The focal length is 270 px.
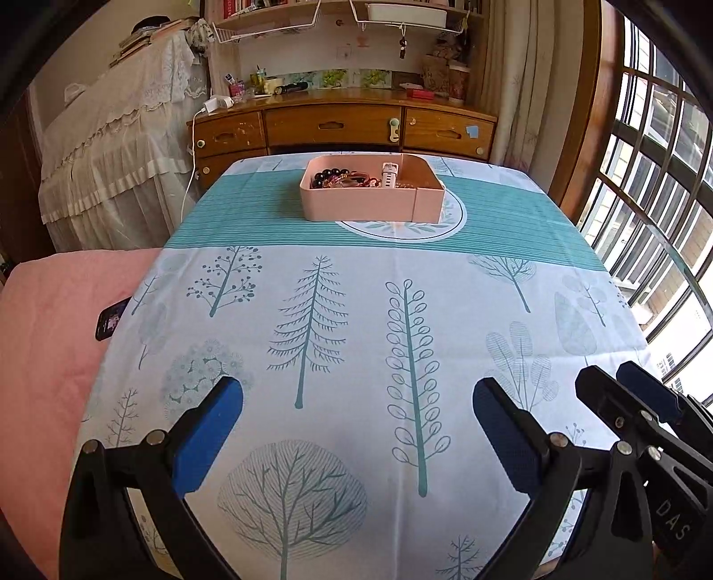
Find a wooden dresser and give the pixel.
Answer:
(343, 125)

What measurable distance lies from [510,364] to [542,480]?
0.172 m

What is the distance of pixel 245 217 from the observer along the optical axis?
1.154ft

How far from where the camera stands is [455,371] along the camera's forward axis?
203 mm

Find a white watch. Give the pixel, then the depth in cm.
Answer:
[389, 174], 31.7 cm

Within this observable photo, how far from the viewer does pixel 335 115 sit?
78.6 centimetres

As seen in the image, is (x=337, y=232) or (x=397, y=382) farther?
(x=337, y=232)

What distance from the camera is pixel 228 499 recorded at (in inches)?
5.42

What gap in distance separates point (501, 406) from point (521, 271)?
25.4cm

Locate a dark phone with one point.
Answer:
[112,319]

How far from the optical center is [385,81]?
3.445 feet

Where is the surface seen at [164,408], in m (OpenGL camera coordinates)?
(-0.159, -0.089, -0.177)

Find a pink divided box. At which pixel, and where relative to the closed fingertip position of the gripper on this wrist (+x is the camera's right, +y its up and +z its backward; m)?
(372,196), offset (0.022, 0.161, -0.179)

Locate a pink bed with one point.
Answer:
(49,339)

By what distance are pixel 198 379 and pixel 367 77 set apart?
1.479 metres

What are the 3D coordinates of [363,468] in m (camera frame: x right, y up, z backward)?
(0.006, -0.110, -0.158)

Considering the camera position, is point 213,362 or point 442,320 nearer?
point 213,362

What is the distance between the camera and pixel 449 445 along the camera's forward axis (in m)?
0.166

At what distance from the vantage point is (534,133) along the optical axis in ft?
2.227

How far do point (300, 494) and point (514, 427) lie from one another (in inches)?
5.57

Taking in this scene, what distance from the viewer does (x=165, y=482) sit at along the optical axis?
4.7 cm

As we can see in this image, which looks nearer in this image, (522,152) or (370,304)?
(370,304)
